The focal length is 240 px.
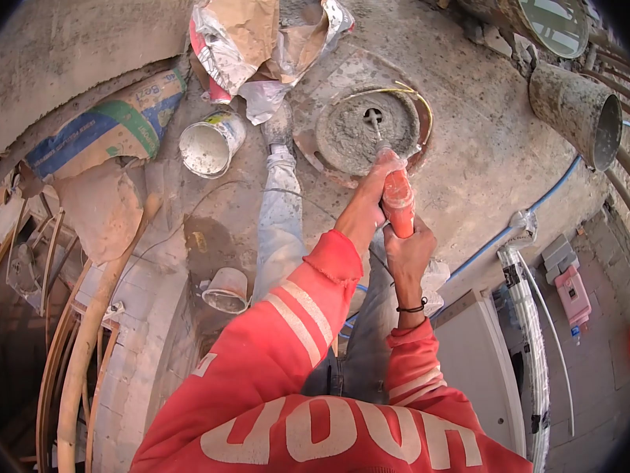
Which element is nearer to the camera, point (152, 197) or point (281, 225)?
point (281, 225)

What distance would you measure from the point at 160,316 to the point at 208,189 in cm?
82.0

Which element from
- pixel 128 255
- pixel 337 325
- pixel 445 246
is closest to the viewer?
pixel 337 325

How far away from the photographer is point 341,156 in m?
0.690

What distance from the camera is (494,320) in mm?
1316

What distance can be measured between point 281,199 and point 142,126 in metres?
0.472

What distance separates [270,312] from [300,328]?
43mm

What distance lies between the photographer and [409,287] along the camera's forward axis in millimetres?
363

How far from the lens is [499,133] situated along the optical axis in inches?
27.47

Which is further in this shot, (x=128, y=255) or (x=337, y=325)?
(x=128, y=255)

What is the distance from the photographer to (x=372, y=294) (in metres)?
0.575

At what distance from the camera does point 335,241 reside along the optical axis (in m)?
0.339

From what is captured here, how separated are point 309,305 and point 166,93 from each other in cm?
68.2

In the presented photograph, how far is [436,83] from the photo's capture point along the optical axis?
617 mm

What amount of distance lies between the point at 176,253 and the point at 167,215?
0.351 m

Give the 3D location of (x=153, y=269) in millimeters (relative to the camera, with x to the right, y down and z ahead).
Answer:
(-1056, 214, 1321)

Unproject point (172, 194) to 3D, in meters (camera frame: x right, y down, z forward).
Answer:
(-0.629, -0.187, 0.928)

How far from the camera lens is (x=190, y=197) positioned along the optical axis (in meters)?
1.013

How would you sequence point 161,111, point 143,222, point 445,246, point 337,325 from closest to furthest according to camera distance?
1. point 337,325
2. point 161,111
3. point 143,222
4. point 445,246

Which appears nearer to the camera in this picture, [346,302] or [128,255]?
[346,302]

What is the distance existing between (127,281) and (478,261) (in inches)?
88.97

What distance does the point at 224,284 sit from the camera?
1.293 metres

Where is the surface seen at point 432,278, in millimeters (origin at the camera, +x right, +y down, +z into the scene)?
(664, 236, 1238)
